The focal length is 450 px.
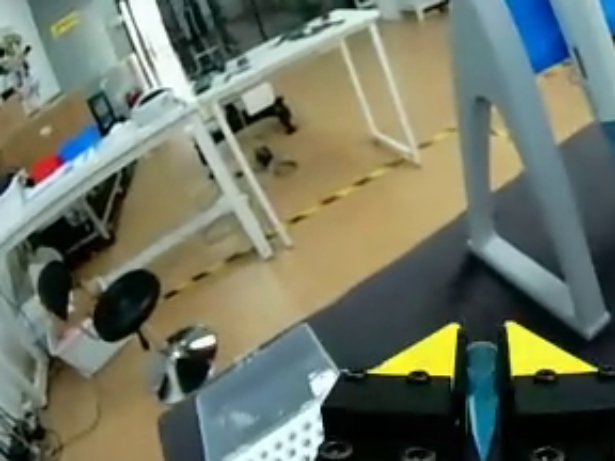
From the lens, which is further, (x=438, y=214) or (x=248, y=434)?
(x=438, y=214)

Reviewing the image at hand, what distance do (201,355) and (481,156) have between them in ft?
5.16

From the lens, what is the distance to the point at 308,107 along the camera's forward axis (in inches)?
128.37

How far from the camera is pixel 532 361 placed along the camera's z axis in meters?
0.10

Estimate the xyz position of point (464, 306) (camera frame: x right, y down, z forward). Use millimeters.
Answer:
(138, 71, 390)

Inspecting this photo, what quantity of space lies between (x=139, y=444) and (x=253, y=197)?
1.42 metres

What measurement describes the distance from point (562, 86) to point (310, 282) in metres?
1.66

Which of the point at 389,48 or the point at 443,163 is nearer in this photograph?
the point at 443,163

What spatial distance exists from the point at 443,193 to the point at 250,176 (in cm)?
79.3

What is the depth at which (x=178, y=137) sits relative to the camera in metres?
4.04

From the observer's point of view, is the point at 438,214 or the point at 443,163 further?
the point at 443,163

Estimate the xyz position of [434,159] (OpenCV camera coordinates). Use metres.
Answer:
(0.589, -0.332, 2.031)

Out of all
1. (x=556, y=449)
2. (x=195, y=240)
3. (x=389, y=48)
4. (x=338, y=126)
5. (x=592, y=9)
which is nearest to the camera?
(x=556, y=449)

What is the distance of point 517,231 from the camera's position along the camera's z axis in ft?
1.39

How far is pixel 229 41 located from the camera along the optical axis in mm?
2925

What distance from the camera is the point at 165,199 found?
10.103ft

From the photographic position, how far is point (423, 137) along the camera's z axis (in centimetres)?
222.3

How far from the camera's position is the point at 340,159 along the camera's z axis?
2426 millimetres

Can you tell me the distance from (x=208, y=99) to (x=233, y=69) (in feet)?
0.86

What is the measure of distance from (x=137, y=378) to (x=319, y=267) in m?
0.94

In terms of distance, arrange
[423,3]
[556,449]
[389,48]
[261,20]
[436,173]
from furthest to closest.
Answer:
[261,20], [423,3], [389,48], [436,173], [556,449]

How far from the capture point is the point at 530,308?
13.86 inches

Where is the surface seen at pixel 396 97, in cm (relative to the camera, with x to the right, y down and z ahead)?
(36.5, -56.6, 184.5)
